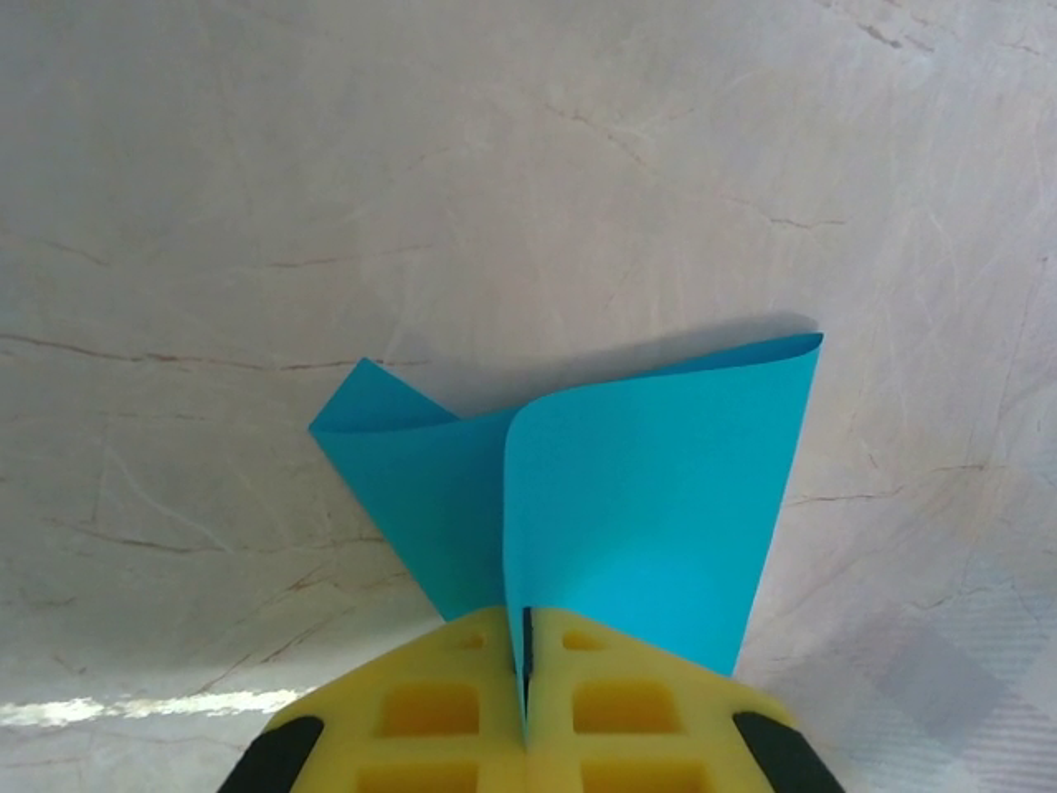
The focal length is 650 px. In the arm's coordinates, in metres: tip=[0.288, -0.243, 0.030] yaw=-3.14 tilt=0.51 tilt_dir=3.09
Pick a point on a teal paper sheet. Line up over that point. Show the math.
Teal paper sheet: pixel (618, 503)
Going straight down, the gripper lands at: (495, 604)
Error right in the image ≈ 0.022 m
Error up in the image ≈ 0.011 m
Image right, in the arm's axes = (cos(yaw), sin(yaw)) = (cos(-3.14), sin(-3.14)) = (-1.000, -0.002)
Image up, in the arm's axes = (-sin(yaw), cos(yaw)) = (0.002, -1.000)
Move = error right · image right + error up · image up = 0.022 · (-1.000, -0.002) + 0.011 · (0.002, -1.000) = (-0.022, -0.011) m
Target = tip + move = (0.288, -0.243) + (-0.022, -0.011) = (0.266, -0.254) m
Length of the move = √((-0.022)² + (-0.011)²) = 0.025 m
Lined up to begin with (within 0.02 m)? 0.025 ≥ 0.02, so no
